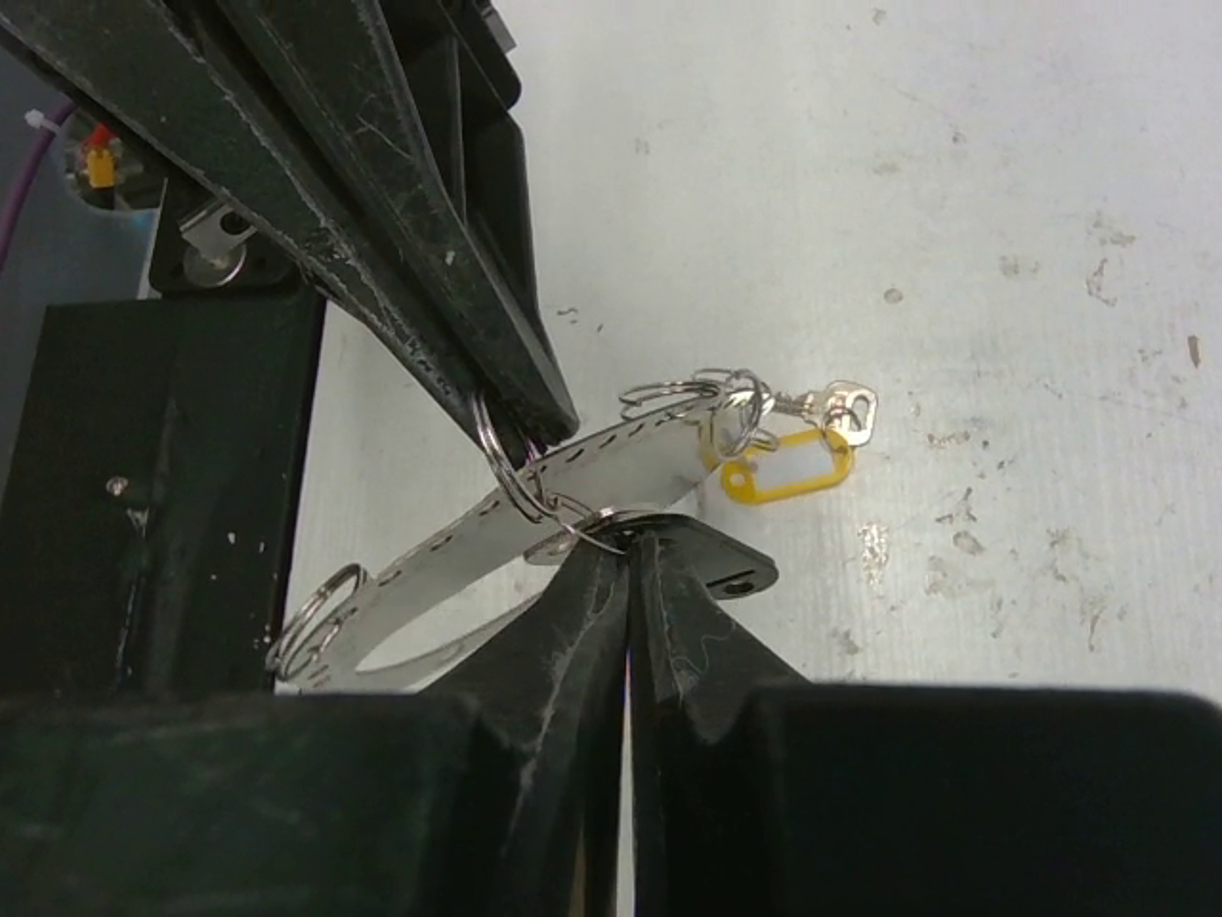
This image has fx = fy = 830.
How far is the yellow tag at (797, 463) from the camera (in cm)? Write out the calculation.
Actual size ≈ 5.0 cm
Endpoints: (722, 483), (852, 450)
Size in pixels = √((852 − 722)² + (483 − 450)²) = 134 px
Depth = focal length × actual size / size in pixels = 830 × 5.0 / 134 = 31.0 cm
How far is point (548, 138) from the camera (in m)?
0.370
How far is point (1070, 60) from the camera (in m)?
0.345
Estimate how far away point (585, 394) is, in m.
0.332
